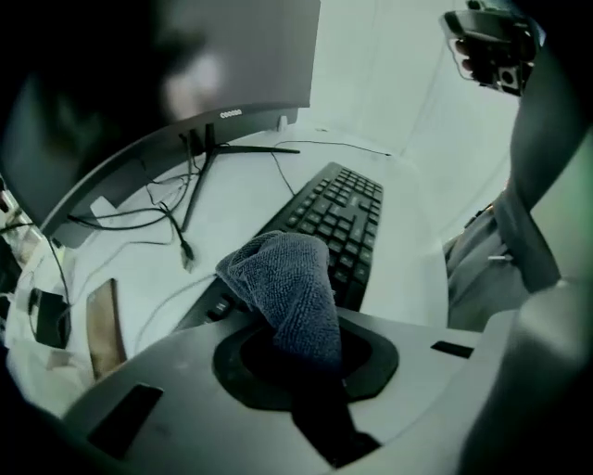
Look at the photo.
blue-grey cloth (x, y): (289, 286)
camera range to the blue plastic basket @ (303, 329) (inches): blue plastic basket not found
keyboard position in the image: (345, 214)
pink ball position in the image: not in view
